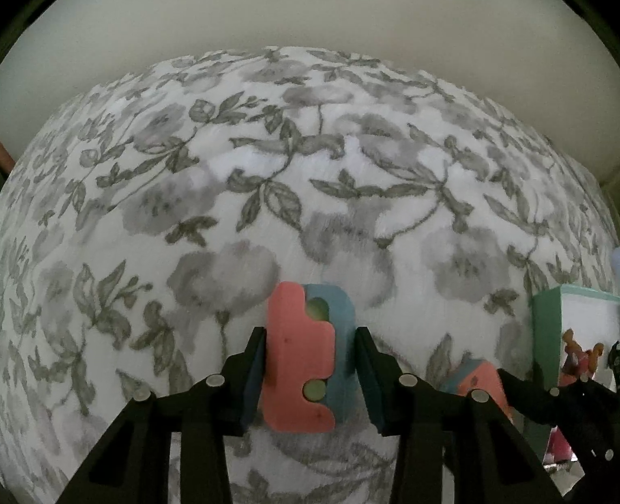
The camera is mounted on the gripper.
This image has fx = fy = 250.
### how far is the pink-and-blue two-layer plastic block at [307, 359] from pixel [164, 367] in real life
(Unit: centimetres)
8.5

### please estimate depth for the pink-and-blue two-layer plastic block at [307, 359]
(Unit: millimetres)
100

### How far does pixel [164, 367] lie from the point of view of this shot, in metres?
0.112

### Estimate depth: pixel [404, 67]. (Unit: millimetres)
251

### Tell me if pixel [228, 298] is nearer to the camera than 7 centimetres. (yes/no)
no

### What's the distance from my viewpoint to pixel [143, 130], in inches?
7.5

